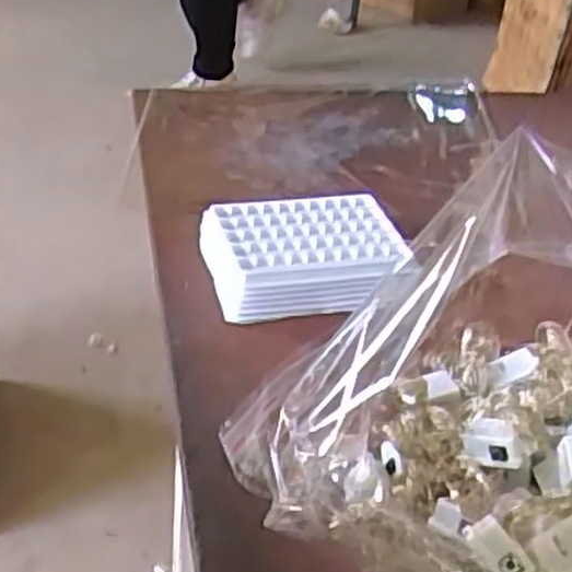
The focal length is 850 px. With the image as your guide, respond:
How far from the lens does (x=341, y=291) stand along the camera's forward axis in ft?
1.831

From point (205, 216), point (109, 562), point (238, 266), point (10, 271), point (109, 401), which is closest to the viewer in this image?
point (238, 266)

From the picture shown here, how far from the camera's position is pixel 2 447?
1463mm

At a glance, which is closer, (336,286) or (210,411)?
(210,411)

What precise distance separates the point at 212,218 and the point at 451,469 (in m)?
0.288

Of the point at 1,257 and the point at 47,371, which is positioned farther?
the point at 1,257

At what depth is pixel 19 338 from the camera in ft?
5.451

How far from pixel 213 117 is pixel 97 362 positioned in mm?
894

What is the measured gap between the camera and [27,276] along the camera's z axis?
193.3 cm

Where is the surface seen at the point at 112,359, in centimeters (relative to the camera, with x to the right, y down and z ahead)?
(-33.5, 14.1, 161.8)

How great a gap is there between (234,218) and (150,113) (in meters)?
0.247

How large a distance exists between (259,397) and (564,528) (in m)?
0.134

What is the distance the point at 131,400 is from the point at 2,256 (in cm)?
61.7

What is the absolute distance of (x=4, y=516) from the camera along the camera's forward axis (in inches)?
55.51

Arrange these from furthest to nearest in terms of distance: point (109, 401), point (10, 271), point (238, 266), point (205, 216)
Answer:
1. point (10, 271)
2. point (109, 401)
3. point (205, 216)
4. point (238, 266)

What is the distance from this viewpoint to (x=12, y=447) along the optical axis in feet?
4.816

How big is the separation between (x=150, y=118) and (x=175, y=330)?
31.0 centimetres

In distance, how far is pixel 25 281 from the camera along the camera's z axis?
1908 millimetres

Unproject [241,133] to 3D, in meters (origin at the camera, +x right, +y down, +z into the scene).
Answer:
(-0.043, -0.141, 0.808)

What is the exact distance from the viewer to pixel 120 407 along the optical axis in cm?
155.3

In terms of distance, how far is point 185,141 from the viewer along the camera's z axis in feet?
2.520

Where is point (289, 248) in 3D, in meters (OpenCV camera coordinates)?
(0.002, -0.025, 0.580)

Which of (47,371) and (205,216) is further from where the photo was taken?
(47,371)
